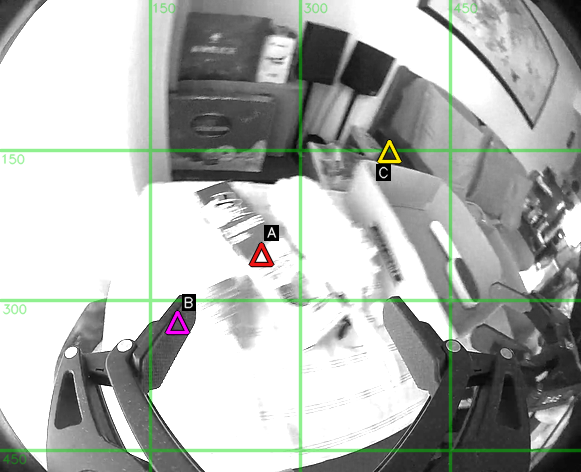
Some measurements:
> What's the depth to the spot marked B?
83 millimetres
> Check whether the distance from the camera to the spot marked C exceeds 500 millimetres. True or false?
true
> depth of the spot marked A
237 millimetres
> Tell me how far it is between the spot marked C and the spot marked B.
999 millimetres
